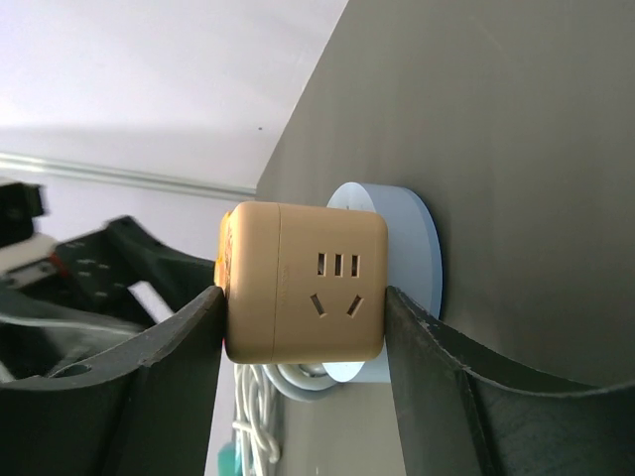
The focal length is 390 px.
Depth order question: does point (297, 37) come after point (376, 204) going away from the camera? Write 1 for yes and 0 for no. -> 1
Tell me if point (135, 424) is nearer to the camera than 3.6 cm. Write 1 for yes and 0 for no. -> 0
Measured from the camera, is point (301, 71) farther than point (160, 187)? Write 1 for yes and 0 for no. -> 0
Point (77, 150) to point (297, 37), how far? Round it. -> approx. 58 cm
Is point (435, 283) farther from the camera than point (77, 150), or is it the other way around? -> point (77, 150)
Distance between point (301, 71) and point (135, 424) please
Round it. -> approx. 48 cm
